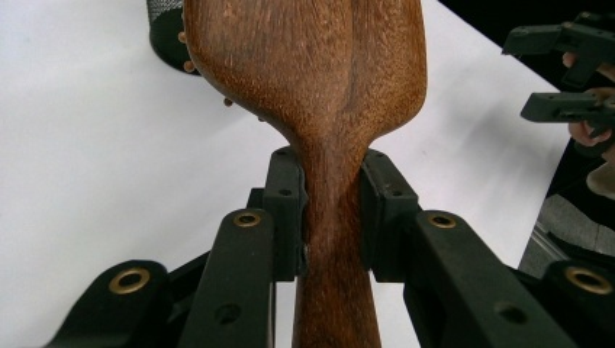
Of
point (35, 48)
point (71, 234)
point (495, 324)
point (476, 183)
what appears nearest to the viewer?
point (495, 324)

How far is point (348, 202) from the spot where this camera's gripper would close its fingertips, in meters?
0.03

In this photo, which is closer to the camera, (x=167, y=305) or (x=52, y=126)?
(x=167, y=305)

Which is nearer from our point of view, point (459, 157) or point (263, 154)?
point (263, 154)

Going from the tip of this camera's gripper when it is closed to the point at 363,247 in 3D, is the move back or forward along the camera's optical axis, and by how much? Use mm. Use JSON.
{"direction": "back", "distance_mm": 34}

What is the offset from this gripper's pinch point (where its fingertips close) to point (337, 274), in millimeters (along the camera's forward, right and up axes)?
(-35, -2, -18)

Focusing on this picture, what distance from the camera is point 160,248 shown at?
0.19 m

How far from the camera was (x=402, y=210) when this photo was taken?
72 mm

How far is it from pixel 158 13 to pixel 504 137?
365 mm

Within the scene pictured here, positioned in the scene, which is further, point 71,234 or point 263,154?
point 263,154

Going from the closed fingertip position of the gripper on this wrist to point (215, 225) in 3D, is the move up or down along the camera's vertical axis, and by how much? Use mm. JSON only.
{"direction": "down", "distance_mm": 26}

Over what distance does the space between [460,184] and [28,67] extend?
1.171ft

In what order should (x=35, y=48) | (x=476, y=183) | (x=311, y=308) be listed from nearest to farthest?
(x=311, y=308)
(x=35, y=48)
(x=476, y=183)

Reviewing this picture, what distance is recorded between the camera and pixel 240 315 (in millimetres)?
48

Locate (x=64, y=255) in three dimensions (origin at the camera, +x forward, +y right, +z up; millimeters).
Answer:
(172, -134, -45)

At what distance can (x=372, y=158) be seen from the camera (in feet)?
0.28

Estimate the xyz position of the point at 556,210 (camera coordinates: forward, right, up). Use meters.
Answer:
(1.120, 0.891, -0.132)

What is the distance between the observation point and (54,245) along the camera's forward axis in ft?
0.57

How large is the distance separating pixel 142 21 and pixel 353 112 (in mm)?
277

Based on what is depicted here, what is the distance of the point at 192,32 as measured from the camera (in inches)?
3.02

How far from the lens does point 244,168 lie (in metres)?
0.23

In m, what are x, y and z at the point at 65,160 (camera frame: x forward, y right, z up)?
(0.197, -0.152, 0.009)

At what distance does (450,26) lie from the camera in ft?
1.45

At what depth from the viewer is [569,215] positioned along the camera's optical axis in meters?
1.13

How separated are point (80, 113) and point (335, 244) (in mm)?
220

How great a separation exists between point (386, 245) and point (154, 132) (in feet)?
0.67

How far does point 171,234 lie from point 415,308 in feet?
0.54
